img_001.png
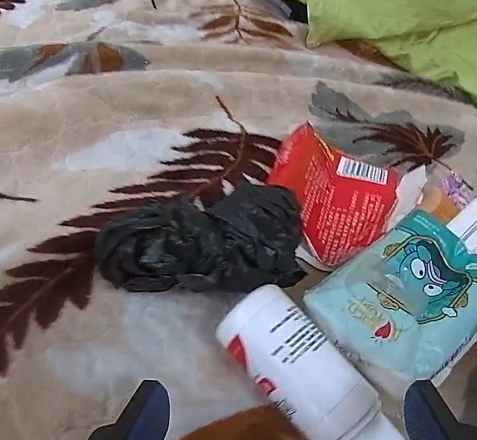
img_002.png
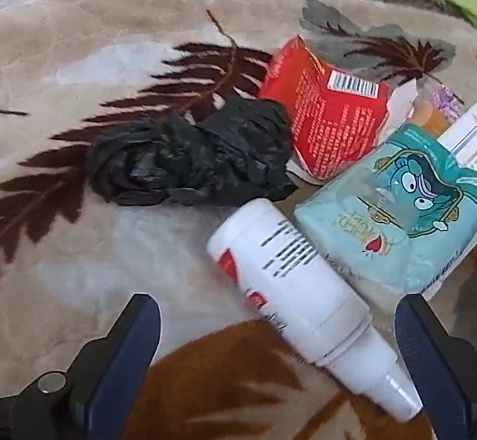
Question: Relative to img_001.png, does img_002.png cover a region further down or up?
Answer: down

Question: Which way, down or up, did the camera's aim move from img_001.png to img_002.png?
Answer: down

